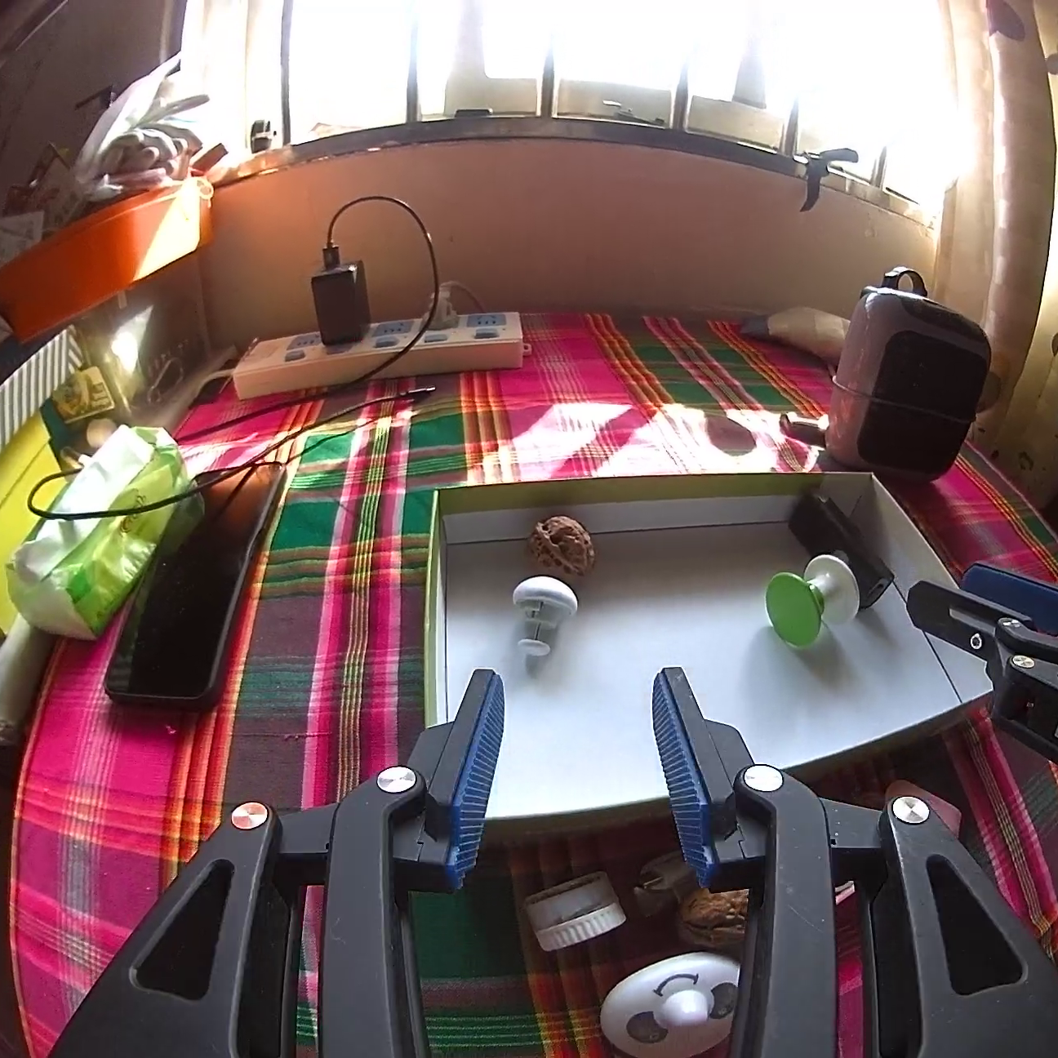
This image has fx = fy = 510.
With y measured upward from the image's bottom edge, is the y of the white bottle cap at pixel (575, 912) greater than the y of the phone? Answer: no
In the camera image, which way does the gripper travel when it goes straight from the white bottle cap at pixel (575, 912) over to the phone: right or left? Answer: left
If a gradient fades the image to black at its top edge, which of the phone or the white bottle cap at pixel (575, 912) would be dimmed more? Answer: the phone
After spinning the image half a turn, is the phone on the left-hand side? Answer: no
